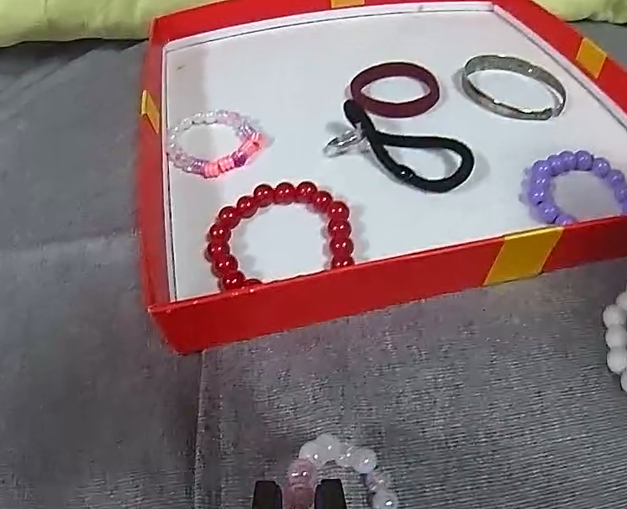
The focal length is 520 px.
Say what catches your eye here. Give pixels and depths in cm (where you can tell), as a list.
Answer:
- red bead bracelet [282, 237]
- black hair tie [417, 165]
- silver bangle [513, 87]
- purple bead bracelet [581, 186]
- pale pink bracelet [217, 144]
- red tray [375, 291]: 18.0 cm

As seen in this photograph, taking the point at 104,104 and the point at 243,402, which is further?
the point at 104,104

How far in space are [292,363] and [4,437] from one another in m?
0.116

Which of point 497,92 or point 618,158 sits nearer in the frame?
point 618,158

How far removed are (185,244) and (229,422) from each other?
0.086 meters

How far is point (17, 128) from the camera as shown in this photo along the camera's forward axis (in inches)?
12.05

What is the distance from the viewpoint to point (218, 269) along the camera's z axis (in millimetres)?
200

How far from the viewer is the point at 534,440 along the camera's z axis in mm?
149

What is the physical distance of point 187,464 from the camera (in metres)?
0.153

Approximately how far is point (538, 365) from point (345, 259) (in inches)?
3.21

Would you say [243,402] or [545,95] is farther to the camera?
[545,95]

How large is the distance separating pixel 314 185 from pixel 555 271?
10.7cm

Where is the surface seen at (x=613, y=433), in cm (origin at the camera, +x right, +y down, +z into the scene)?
(10.4, 5.6, 14.8)

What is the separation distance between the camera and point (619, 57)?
33.8 cm

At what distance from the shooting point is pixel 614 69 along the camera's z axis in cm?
26.1

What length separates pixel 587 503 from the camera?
0.437ft

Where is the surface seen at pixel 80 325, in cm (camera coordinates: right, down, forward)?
(-9.6, 2.6, 19.6)

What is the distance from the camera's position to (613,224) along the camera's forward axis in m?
0.178
